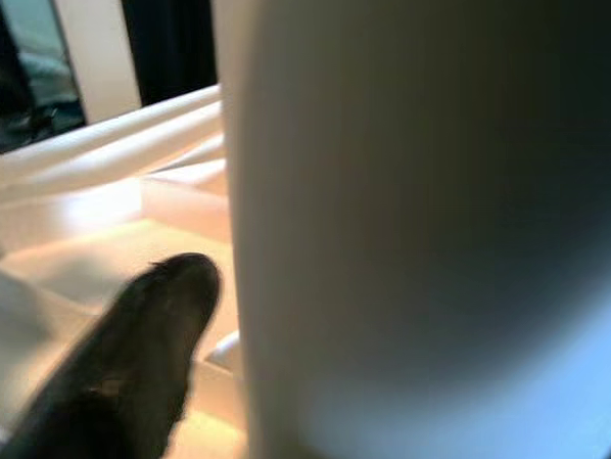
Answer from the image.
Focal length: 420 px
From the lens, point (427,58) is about 69 mm away.
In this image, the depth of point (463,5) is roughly 65 mm.
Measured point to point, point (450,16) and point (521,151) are 24 mm apart.
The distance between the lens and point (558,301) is 75 mm.
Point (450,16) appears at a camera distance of 66 mm.
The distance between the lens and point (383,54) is 72 mm.
